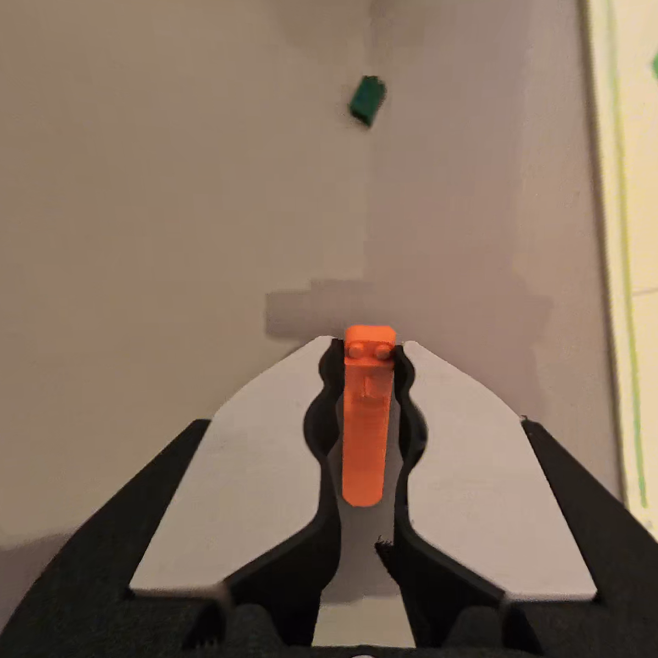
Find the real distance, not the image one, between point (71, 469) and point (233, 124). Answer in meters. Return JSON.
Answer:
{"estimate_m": 0.138}
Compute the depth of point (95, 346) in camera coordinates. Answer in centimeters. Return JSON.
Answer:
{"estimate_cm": 16.6}
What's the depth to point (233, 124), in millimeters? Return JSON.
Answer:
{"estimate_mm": 155}
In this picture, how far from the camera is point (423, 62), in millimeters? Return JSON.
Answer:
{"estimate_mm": 148}
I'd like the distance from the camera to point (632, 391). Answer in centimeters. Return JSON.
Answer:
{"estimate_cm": 15.0}
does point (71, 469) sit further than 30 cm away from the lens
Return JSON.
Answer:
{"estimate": false}
